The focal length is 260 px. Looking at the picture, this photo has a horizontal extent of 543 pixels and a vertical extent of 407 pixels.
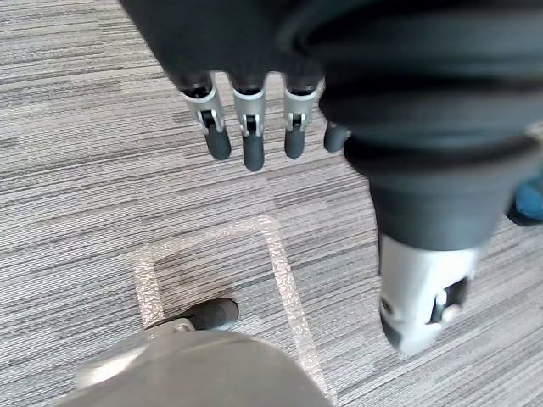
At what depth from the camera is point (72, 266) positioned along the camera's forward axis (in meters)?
0.479

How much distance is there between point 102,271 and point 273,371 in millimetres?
448

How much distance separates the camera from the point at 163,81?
23.31 inches

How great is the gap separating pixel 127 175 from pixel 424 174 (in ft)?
1.971

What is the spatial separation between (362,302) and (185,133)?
555 mm

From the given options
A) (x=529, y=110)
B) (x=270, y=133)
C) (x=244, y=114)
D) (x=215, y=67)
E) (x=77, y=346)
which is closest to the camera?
(x=529, y=110)

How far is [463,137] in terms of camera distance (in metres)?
0.037

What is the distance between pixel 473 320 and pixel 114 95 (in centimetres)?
99.7

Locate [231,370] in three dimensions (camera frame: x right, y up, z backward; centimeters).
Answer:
(-3.4, -11.2, -17.9)

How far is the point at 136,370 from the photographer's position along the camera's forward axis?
17.9 cm

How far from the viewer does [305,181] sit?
2.033 ft

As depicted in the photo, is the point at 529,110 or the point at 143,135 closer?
the point at 529,110

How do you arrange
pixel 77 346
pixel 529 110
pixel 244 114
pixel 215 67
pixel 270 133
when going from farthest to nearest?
1. pixel 270 133
2. pixel 77 346
3. pixel 244 114
4. pixel 215 67
5. pixel 529 110

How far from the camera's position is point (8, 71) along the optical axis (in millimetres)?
519

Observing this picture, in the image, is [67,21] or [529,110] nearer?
[529,110]

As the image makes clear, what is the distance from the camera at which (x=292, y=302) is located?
551mm

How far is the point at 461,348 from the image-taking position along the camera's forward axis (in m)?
0.617

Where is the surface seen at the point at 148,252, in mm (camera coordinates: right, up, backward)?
(-261, -82, -511)

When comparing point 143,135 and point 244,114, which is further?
point 143,135

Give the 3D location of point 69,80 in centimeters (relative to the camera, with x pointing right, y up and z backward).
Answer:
(-45.0, 27.9, -54.4)

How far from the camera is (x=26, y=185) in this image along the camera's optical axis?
48.7 cm

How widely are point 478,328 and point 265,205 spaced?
2.004 feet

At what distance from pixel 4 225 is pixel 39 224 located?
5.7 cm
